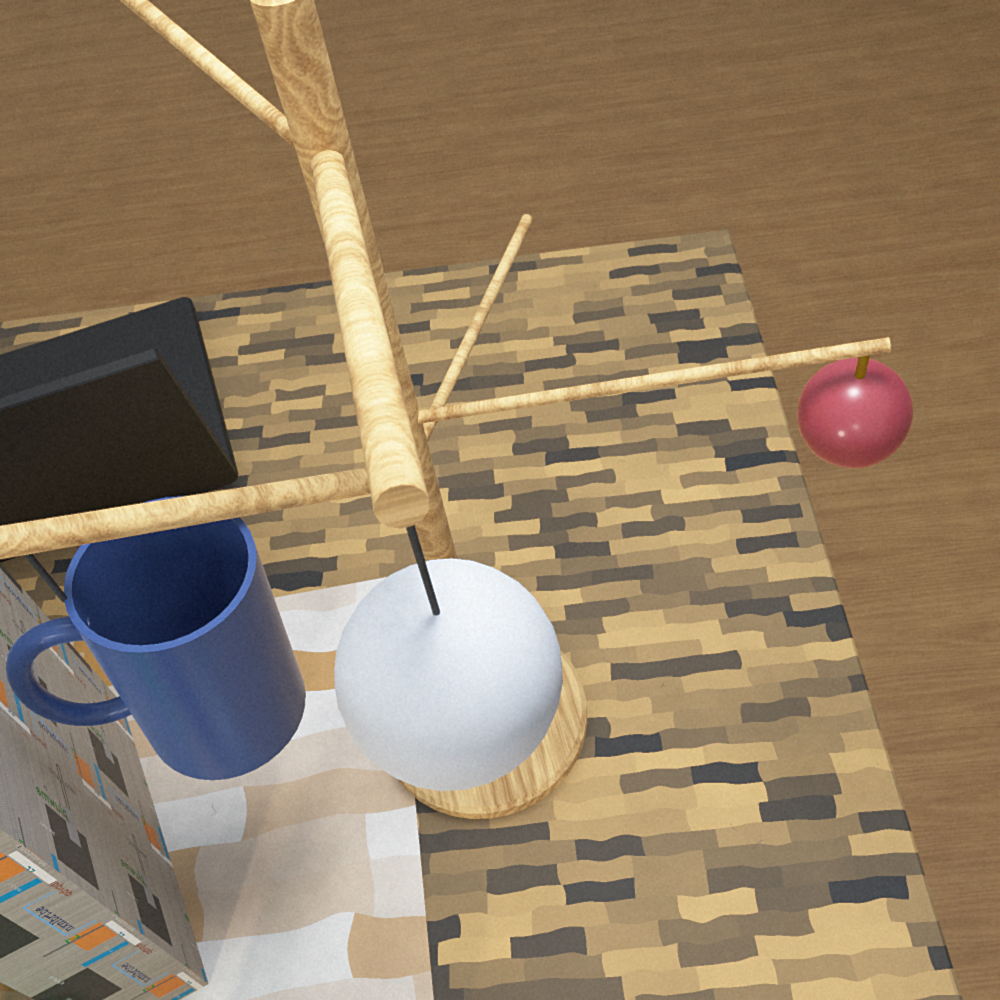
### The mug at column 194, row 680: more than 20 cm from the lens or not?
A. No
B. Yes
B

### How far from the mug at column 194, row 680 is the point at column 982, row 759?
A. 166.8 cm
B. 111.4 cm
B

### Between the ball at column 448, row 675 and the point at column 669, row 650, which is nearer the lens?
A. the point at column 669, row 650
B. the ball at column 448, row 675
B

### Estimate the distance between the camera and the point at column 434, row 760.
A. 23.9 cm
B. 42.8 cm
C. 13.4 cm
A

### Which has the larger distance to the camera, the point at column 858, row 47 or the point at column 58, row 652?
A. the point at column 58, row 652
B. the point at column 858, row 47
B

### What depth does the camera see the point at column 857, row 302 at?
A. 98.7 cm
B. 173.1 cm
B

